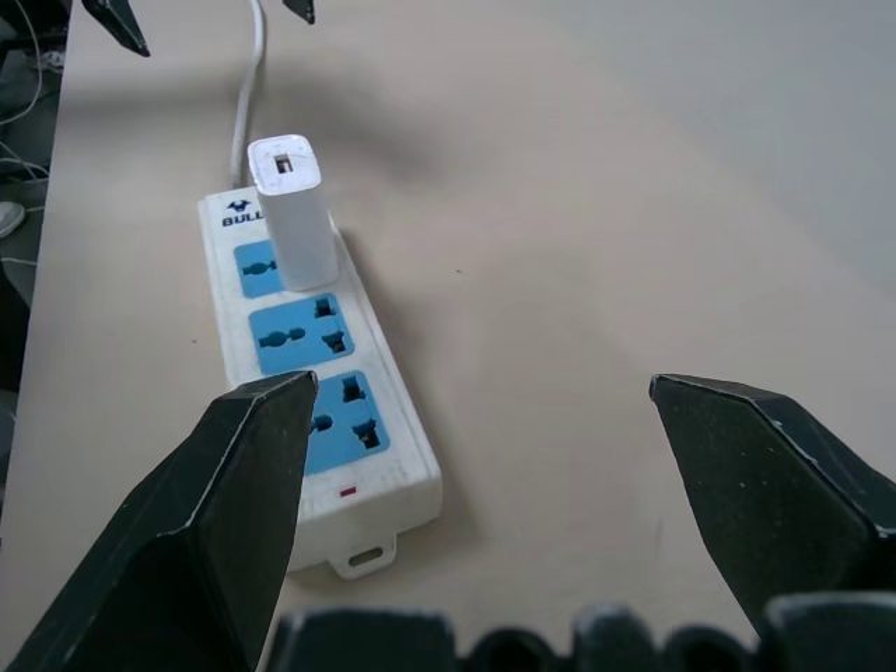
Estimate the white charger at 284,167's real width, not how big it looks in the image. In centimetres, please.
2.0 centimetres
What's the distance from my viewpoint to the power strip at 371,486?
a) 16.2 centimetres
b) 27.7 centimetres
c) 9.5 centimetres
a) 16.2 centimetres
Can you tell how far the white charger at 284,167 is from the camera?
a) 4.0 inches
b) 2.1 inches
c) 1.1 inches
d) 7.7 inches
d) 7.7 inches
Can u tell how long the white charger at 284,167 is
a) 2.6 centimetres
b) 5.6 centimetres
b) 5.6 centimetres
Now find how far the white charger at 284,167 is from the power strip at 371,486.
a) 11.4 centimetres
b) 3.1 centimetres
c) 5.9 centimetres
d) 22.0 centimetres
a) 11.4 centimetres
